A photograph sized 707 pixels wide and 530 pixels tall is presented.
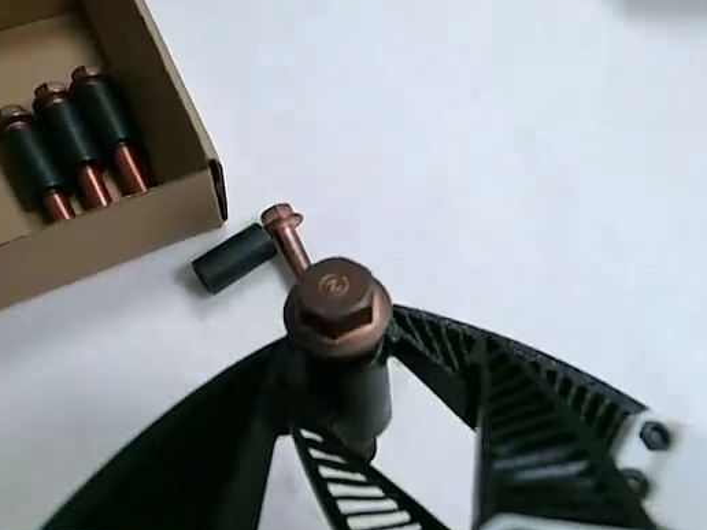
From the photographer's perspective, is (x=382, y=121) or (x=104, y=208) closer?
(x=104, y=208)

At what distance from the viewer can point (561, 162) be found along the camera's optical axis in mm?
317

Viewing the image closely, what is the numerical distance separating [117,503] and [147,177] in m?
0.229

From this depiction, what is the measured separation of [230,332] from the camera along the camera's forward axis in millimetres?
267

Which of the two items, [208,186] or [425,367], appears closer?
[425,367]

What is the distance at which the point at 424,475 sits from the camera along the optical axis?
251 millimetres

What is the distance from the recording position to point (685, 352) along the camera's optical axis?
28.1cm

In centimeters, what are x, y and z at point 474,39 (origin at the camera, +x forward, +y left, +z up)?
(34.7, -6.8, 12.6)

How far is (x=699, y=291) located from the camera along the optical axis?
0.964 feet

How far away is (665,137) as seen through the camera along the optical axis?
0.328 meters

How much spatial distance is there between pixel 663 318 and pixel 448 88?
15.6 cm

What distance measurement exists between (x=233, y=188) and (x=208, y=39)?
98mm

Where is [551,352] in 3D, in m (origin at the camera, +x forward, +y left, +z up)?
(0.276, -0.087, -0.039)

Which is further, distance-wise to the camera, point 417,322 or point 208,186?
point 208,186

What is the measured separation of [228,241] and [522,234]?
139 mm

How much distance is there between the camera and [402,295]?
28.1 centimetres

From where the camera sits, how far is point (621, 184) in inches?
12.37

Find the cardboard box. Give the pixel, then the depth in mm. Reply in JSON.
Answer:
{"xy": [51, 265], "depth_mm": 251}
